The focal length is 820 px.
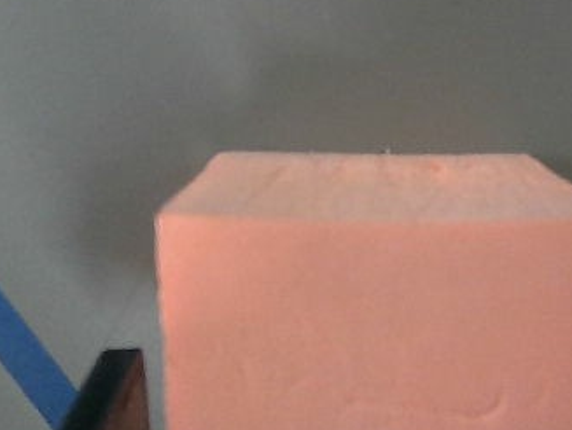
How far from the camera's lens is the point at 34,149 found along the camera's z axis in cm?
17.1

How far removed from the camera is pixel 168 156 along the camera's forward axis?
16.9 centimetres

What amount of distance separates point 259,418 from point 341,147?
0.07m

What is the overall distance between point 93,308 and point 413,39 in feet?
0.29

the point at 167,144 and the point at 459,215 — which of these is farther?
the point at 167,144

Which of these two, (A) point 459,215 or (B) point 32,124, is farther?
(B) point 32,124

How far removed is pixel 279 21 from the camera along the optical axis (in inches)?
6.35

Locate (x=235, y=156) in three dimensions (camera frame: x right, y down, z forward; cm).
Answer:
(-1.0, -1.2, 16.6)

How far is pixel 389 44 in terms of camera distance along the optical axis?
161 mm

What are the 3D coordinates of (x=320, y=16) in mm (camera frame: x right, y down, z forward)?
(7, -39, 161)

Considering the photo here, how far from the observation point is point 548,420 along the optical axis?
0.359ft

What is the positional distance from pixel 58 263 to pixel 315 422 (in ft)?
0.27

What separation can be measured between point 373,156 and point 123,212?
53 millimetres

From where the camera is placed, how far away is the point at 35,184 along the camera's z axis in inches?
6.77

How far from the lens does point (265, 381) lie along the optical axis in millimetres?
112

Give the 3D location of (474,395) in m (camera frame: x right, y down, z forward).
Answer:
(0.025, 0.024, 0.110)

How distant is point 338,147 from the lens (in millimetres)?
166

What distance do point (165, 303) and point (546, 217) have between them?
0.05m

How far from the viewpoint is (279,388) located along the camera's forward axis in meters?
0.11
